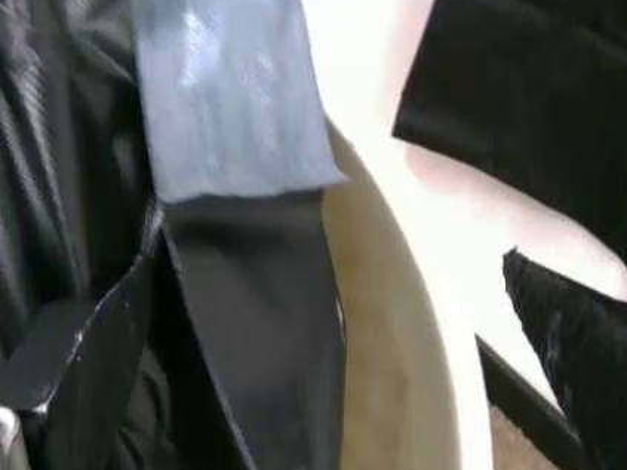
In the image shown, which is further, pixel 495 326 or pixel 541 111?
pixel 495 326

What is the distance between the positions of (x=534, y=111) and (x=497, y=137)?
32 mm

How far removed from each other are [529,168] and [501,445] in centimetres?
27.1

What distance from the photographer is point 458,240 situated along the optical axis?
1.739 ft

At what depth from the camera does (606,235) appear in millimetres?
437

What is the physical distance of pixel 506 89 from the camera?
1.324 ft

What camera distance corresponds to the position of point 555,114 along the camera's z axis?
0.403 meters

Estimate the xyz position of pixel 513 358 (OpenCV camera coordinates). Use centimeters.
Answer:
(22.5, 10.5, 55.5)

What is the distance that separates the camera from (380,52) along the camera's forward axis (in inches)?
19.28

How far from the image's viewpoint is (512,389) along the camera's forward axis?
0.574 metres

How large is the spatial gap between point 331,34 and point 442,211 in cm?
18.1

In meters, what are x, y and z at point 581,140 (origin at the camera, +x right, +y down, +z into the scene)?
(0.215, -0.057, 0.405)

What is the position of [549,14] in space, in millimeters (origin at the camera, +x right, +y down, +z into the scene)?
(169, -119, 366)

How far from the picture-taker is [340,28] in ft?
1.650

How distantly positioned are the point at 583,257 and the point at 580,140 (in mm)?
97

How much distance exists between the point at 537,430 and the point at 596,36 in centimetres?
35.6

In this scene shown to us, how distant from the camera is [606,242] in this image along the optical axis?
0.440 m

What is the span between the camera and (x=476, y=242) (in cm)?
51.9

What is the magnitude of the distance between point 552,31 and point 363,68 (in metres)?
0.185
